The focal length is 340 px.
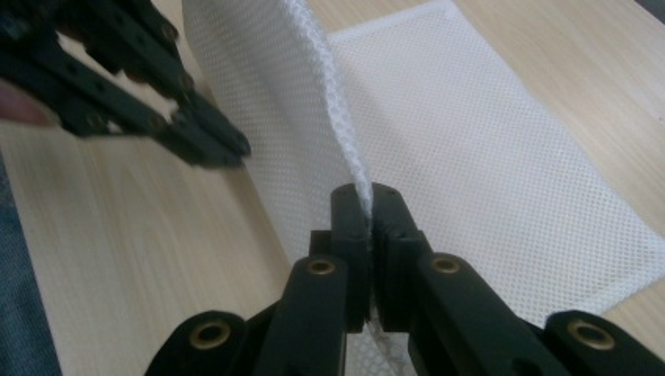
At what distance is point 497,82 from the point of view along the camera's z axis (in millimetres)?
290

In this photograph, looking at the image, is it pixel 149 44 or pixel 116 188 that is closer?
pixel 149 44

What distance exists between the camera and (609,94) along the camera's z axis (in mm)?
289

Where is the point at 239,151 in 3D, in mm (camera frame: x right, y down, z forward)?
(-51, -20, 187)

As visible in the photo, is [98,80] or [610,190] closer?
[98,80]

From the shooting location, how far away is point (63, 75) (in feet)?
0.43

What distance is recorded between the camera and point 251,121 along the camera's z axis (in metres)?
0.18

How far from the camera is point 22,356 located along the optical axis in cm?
23.2

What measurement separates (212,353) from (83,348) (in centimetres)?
20.3

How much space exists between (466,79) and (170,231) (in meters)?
0.26

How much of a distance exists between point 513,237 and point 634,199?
0.341 ft

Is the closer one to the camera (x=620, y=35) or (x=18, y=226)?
(x=18, y=226)

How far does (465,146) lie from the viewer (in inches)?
10.34

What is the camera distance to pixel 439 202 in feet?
0.79

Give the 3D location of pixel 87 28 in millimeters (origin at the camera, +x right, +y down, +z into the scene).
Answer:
(-111, -72, 154)

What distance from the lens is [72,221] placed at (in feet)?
0.73

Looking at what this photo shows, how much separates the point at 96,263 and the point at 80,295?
20 mm

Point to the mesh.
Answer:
(471, 132)
